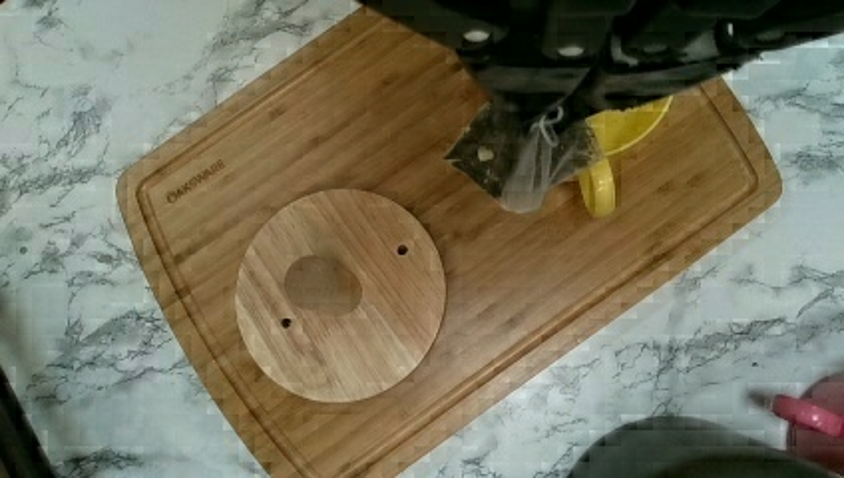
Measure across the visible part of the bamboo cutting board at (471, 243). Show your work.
Actual size: about 29.3 cm
Edges: (325, 34), (552, 359)
Size in pixels = sqrt((552 - 325)^2 + (359 - 34)^2) = 396 px
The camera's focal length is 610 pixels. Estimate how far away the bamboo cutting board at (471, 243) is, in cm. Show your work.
Distance from the camera = focal length * actual size / size in pixels = 610 * 29.3 / 396 = 45.1 cm
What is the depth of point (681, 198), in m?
0.425
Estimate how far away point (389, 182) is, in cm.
44.5
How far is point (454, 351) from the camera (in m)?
0.421
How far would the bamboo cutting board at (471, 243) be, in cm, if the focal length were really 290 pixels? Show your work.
Distance from the camera = focal length * actual size / size in pixels = 290 * 29.3 / 396 = 21.5 cm
